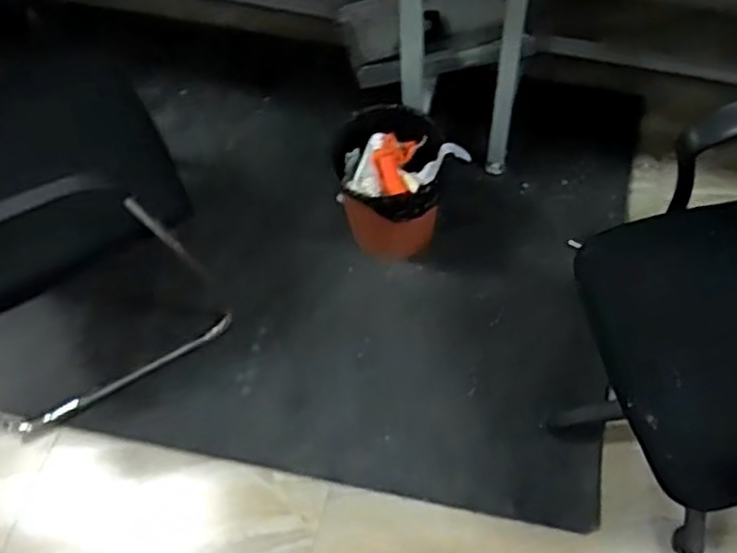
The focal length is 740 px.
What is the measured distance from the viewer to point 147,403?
5.459 feet

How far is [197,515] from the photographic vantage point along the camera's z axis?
1.54 m

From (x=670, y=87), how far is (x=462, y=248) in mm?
673

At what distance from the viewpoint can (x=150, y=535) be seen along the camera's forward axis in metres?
1.54

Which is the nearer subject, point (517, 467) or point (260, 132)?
point (517, 467)

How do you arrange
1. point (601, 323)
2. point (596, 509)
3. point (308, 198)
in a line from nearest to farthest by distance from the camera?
point (601, 323) < point (596, 509) < point (308, 198)

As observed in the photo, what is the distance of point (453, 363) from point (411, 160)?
1.518 ft

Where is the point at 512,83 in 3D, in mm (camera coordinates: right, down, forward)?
(317, -415, 1590)

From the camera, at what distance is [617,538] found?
1.42m

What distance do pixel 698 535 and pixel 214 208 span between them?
1.27 m

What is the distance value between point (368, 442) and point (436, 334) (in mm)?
283

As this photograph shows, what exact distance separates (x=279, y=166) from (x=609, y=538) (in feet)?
3.68

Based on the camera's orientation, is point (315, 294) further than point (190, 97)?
No

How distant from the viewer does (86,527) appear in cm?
157.0

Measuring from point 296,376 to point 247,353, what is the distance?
126mm

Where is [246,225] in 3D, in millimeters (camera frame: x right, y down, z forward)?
(-280, -116, 1784)

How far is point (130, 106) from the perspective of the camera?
140.2cm

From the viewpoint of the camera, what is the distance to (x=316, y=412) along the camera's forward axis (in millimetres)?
1611

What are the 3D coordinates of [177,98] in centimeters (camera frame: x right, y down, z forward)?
(-49.6, -46.7, 204.0)

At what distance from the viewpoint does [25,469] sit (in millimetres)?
1622

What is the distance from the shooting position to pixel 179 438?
1.63 metres

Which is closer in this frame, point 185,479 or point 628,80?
point 185,479

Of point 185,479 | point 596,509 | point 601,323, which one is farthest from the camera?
point 185,479
